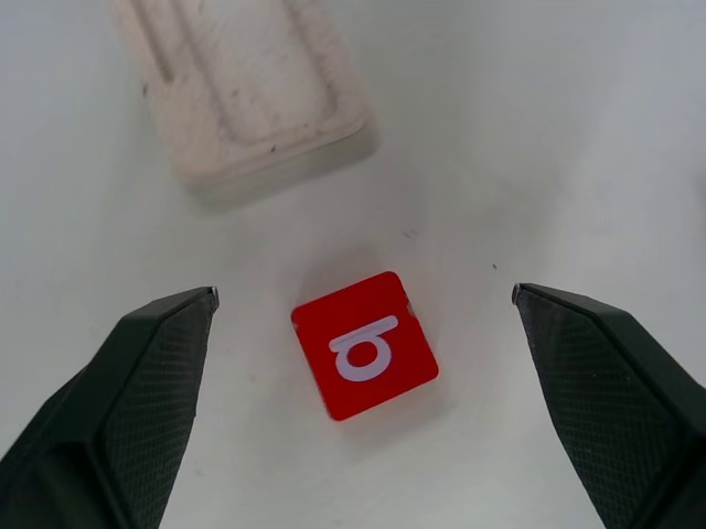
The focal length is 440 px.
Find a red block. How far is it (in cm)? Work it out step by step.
Pixel: (361, 336)
Opposite edges: (340, 290), (387, 399)
Span in the image = √((387 − 340)² + (399 − 290)²) = 119 px
True span ≈ 3.0 cm
Distance from the camera = focal length × true span ÷ span in the image = 440 × 3.0 ÷ 119 = 11.1 cm
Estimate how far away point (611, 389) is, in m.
0.07
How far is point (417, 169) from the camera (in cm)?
13.4
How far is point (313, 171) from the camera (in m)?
0.13
